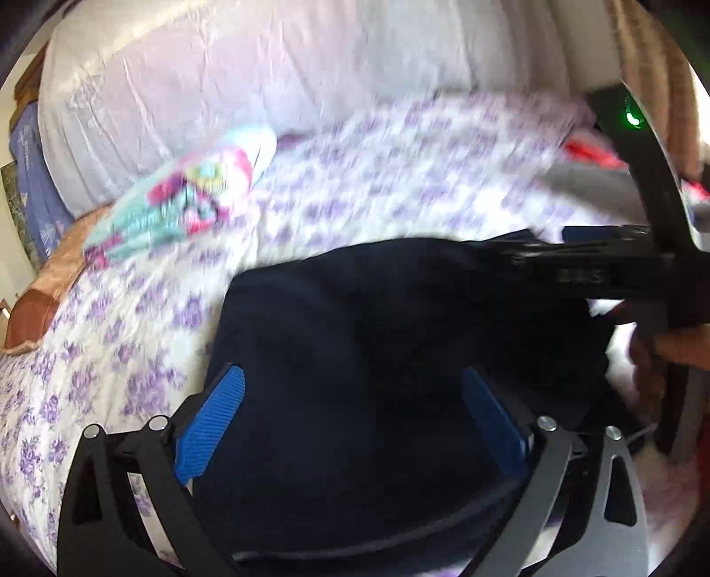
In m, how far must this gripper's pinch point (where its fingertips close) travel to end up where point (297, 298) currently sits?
0.072

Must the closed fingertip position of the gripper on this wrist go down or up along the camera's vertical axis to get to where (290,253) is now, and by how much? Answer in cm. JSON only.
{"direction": "up", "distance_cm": 7.9}

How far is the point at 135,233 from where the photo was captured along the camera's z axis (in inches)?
15.64

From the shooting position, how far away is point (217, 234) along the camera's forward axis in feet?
1.182

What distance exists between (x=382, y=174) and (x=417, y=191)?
12.2 centimetres

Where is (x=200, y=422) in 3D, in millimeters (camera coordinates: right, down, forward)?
(-50, 43, 72)

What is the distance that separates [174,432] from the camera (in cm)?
6.1

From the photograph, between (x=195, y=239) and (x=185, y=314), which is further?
(x=195, y=239)

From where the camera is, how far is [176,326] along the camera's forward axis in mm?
222

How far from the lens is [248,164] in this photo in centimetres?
48.5

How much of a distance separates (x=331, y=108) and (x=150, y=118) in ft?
1.872

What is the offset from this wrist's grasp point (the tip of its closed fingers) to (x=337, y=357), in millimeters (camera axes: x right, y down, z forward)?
(-9, 3, 23)

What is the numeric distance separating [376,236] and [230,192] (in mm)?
278

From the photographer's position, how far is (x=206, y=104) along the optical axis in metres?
0.564

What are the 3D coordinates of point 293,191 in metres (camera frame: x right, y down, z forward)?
(-0.109, -0.186, 0.473)

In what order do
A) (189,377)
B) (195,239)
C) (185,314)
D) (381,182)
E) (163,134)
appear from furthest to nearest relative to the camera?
(163,134)
(381,182)
(195,239)
(185,314)
(189,377)

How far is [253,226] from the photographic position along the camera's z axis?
0.379m

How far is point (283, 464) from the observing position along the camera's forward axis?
11.4 centimetres

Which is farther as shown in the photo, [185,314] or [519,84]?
[519,84]

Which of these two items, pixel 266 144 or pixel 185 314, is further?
pixel 266 144

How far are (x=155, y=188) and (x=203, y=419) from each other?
47.3 cm

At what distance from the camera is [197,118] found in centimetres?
58.7

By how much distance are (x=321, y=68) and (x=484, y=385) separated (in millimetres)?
804

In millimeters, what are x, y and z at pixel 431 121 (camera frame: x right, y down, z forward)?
(195, -417, 556)

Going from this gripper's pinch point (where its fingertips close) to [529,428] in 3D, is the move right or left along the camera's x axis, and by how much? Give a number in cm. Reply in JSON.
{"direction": "right", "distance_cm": 5.4}

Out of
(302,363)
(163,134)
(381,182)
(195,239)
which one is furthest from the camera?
(163,134)
